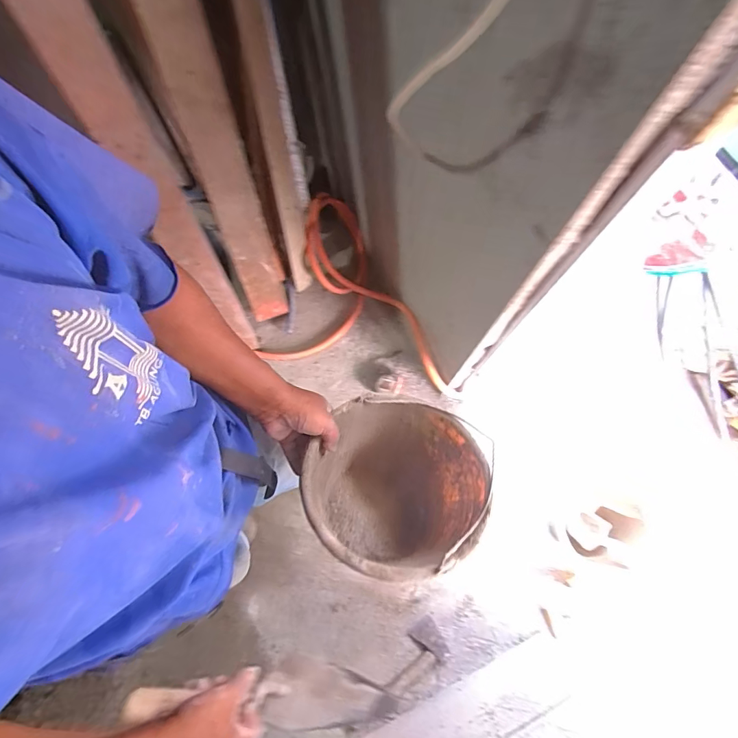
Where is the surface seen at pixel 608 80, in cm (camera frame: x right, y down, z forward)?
(22.5, -27.1, 40.7)

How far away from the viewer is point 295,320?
141.2cm

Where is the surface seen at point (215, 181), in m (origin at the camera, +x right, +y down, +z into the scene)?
(-0.359, -0.439, 1.015)

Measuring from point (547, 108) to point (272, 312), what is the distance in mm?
1045

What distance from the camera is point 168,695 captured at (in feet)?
1.62

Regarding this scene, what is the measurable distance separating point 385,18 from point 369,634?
4.592 feet

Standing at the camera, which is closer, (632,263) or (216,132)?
(216,132)

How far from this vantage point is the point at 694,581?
1.12 meters

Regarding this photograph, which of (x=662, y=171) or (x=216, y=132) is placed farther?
(x=662, y=171)

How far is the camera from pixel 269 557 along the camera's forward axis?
1222mm

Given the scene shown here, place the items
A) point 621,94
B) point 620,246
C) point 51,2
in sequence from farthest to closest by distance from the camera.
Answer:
point 620,246 > point 51,2 > point 621,94

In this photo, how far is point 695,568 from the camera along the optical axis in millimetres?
1135

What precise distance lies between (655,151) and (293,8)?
107.7cm

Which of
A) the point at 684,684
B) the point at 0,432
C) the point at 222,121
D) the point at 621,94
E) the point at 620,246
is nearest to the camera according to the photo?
the point at 0,432

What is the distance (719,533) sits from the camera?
116.5 centimetres

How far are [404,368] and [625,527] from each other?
2.524 ft

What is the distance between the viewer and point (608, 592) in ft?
3.84

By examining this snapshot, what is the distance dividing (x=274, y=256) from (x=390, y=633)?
110.3 cm

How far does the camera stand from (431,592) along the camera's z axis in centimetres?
120.2

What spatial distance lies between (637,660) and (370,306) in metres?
1.20

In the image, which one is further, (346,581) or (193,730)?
(346,581)

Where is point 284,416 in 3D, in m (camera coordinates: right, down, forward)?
(-0.104, 0.058, 0.532)

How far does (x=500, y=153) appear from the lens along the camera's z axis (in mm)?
593
